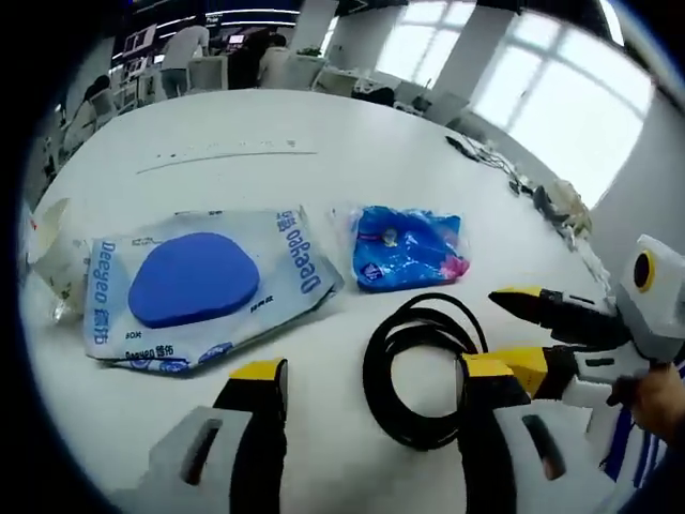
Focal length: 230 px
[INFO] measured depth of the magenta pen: No magenta pen in this image.
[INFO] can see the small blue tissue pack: Yes.
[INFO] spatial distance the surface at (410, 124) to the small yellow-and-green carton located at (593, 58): Small yellow-and-green carton not found.
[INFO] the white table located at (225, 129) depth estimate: 30 centimetres.
